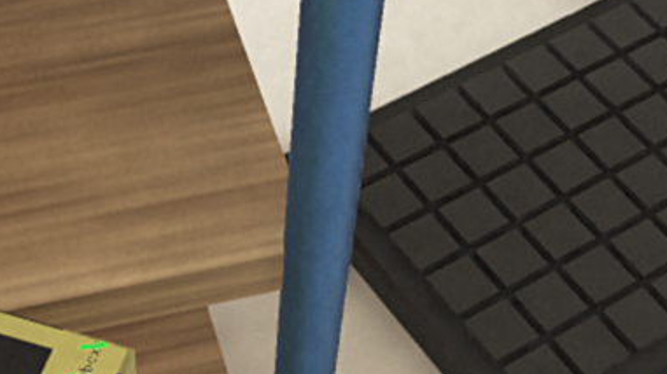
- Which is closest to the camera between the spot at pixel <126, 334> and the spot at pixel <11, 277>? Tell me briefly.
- The spot at pixel <11, 277>, it seems.
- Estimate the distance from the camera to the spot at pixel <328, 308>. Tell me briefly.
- Estimated at 29.6 centimeters.
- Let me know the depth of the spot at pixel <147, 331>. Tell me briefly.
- I'd estimate 44.7 centimeters.
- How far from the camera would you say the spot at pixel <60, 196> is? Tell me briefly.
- That's 29.3 centimeters.
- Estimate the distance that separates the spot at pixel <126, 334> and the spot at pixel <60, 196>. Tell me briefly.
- 15.8 centimeters or so.
